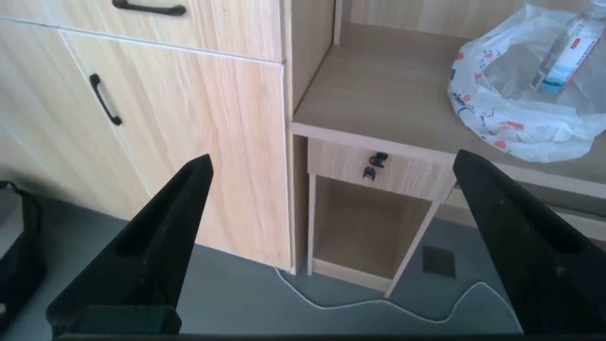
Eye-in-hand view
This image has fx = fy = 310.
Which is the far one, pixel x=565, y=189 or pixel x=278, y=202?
pixel x=278, y=202
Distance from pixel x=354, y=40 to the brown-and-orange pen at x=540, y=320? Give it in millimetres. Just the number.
not in frame
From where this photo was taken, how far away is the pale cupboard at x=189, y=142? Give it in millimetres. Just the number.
695
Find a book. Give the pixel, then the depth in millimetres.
book not found
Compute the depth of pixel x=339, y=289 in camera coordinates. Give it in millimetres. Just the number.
1057
